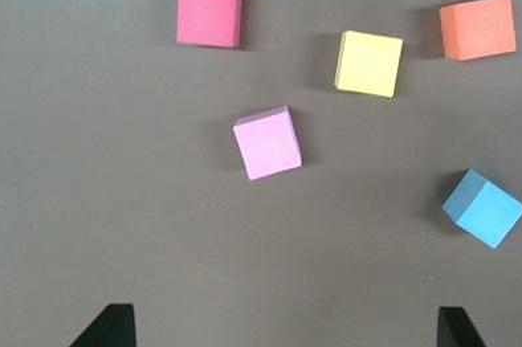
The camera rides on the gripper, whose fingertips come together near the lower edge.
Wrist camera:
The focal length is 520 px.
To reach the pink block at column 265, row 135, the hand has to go left.
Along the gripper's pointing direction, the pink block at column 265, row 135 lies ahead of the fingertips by 0.402 m.
